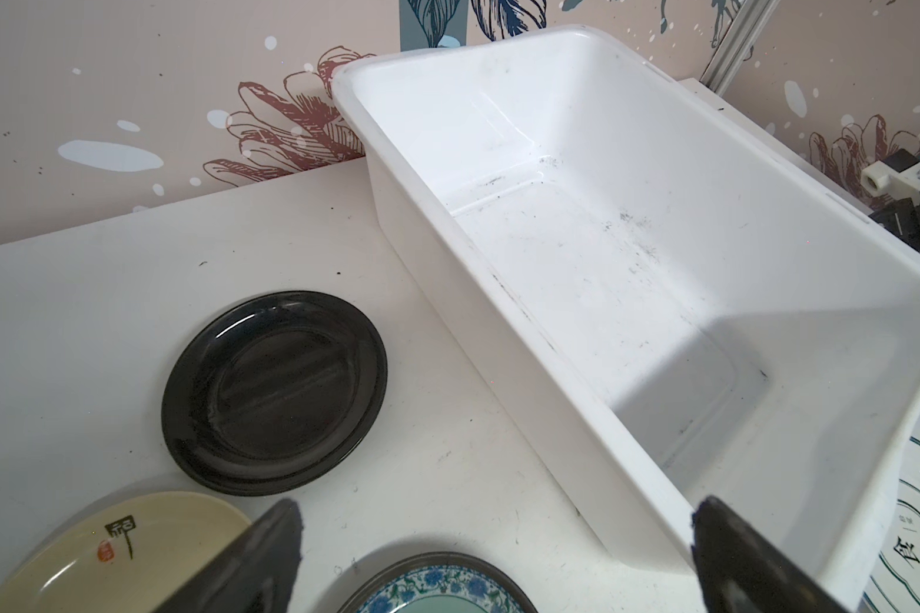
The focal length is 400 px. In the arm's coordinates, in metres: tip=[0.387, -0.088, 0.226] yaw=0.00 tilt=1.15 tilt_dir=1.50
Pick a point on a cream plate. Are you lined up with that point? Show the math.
Cream plate: pixel (86, 562)
Spot straight below the gripper: (443, 589)
Gap right in the image ≈ -0.208 m
Gap up in the image ≈ 0.011 m
Image right, in the arm's axes = (cos(yaw), sin(yaw)) = (cos(0.00), sin(0.00)) = (1.000, 0.000)
Image up, in the arm's axes = (-sin(yaw), cos(yaw)) = (0.000, 1.000)
Move = gap right × image right + gap up × image up = -0.208 × (1.000, 0.000) + 0.011 × (0.000, 1.000) = (-0.208, 0.011) m
New position = tip + move = (0.387, -0.088) + (-0.208, 0.011) = (0.179, -0.077) m
Length of the move = √((-0.208)² + 0.011²) = 0.208 m
Lined up (within 0.02 m)? 0.208 ≥ 0.02, so no
